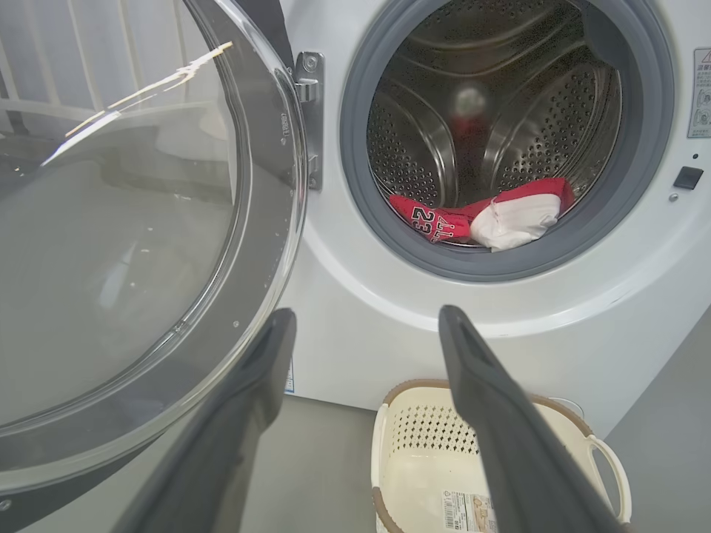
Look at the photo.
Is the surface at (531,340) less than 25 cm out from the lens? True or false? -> False.
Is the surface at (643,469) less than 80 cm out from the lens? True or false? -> True.
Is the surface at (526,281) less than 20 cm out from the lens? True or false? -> False.
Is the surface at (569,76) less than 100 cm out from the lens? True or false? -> True.
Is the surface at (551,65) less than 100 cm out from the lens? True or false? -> True.
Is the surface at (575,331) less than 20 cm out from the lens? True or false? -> False.
